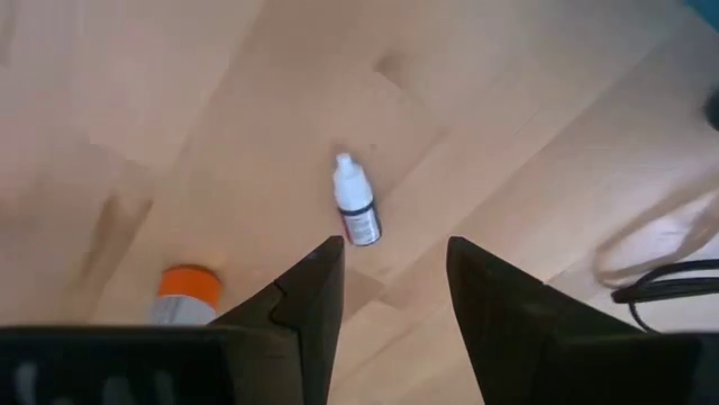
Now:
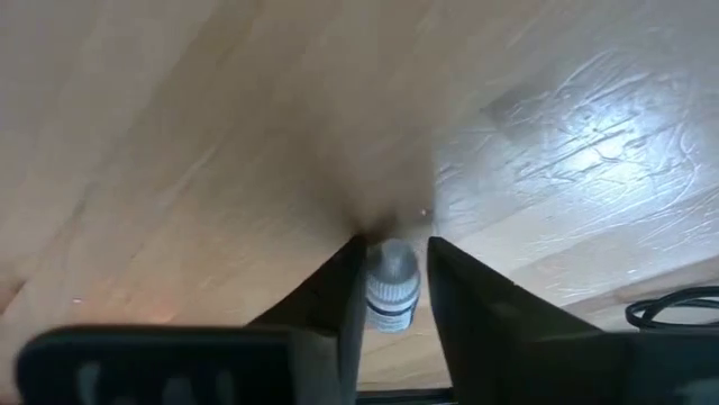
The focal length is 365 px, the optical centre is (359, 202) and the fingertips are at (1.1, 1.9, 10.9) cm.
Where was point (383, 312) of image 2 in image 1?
[348, 212]
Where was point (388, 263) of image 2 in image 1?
[341, 165]
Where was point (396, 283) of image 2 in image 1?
[348, 179]
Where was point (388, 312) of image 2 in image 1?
[351, 211]
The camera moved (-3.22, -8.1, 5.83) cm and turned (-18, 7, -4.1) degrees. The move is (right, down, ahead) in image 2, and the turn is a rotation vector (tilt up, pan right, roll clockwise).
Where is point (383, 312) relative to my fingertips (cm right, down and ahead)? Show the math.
Same point in image 1: (348, 212)
Lens distortion: small
Corrected for the turn = (348, 212) rotated by (18, -7, 4.1) degrees = (305, 91)
Disparity in y = 91 - 312 = -221 px
Pixels from centre = 91 - 202 = -111 px
Depth = (focal length * move down - pixels from centre * move ahead) / disparity = (365 * (-8.1) - (-111) * 5.83) / (-221) = (-2956.5 - (-647.13)) / (-221) = -2309.37 / (-221) = 10.4 cm
Right of the camera = (x - centre x) * depth / focal length = (383 - 359) * 10.4 / 365 = 0.7 cm
Down from the camera = (y - centre y) * depth / focal length = (312 - 202) * 10.4 / 365 = 3.1 cm
Offset = (right, down, depth) - fingertips = (0.7, 3.1, 10.4) - (1.1, 1.9, 10.9) = (-0.4, 1.2, -0.5) cm
Between the fingers? maybe
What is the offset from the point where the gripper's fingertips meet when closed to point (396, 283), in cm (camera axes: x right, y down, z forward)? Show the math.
Same point in image 1: (348, 179)
Lens distortion: small
Corrected for the turn = (348, 179) rotated by (18, -7, 4.1) degrees = (306, 54)
Disparity in y = 54 - 283 = -229 px
Pixels from centre = 54 - 202 = -148 px
Depth = (focal length * move down - pixels from centre * move ahead) / disparity = (365 * (-8.1) - (-148) * 5.83) / (-229) = (-2956.5 - (-862.84)) / (-229) = -2093.66 / (-229) = 9.1 cm
Right of the camera = (x - centre x) * depth / focal length = (396 - 359) * 9.1 / 365 = 0.9 cm
Down from the camera = (y - centre y) * depth / focal length = (283 - 202) * 9.1 / 365 = 2.0 cm
Offset = (right, down, depth) - fingertips = (0.9, 2.0, 9.1) - (1.1, 1.9, 10.9) = (-0.2, 0.1, -1.8) cm
Between the fingers? yes
